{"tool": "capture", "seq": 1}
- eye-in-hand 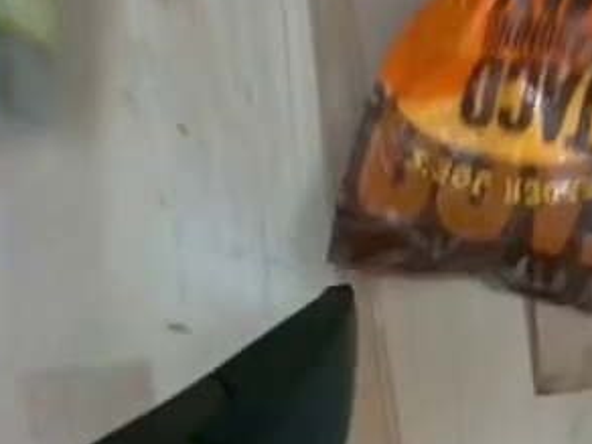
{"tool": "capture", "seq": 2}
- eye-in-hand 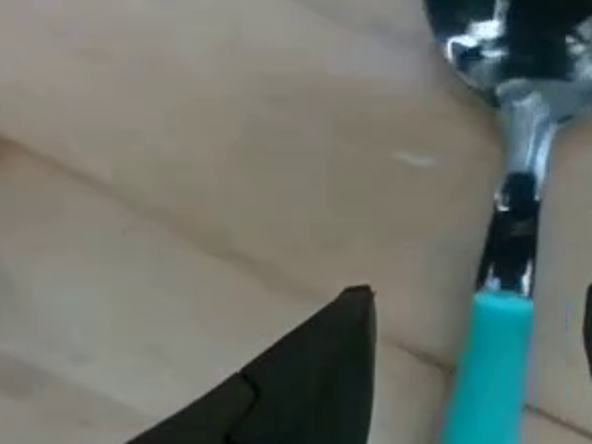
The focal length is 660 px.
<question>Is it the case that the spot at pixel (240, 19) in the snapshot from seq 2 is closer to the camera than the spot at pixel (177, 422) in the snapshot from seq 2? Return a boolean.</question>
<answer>false</answer>
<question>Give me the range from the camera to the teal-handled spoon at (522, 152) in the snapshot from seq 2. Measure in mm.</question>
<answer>Its depth is about 98 mm.</answer>
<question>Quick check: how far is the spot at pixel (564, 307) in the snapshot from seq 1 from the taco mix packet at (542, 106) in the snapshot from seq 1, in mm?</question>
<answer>Just about 48 mm.</answer>
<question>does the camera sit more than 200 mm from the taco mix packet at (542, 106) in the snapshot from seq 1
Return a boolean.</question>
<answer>false</answer>
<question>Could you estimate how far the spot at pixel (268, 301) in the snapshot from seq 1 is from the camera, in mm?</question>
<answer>About 157 mm from the camera.</answer>
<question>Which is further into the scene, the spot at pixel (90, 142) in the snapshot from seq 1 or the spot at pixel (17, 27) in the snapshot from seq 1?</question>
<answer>I'd go with the spot at pixel (90, 142) in the snapshot from seq 1.</answer>
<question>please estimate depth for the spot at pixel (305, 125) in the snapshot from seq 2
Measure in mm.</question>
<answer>Roughly 113 mm from the viewpoint.</answer>
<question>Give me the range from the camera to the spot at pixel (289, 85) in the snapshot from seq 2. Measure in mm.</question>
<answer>Depth: 111 mm.</answer>
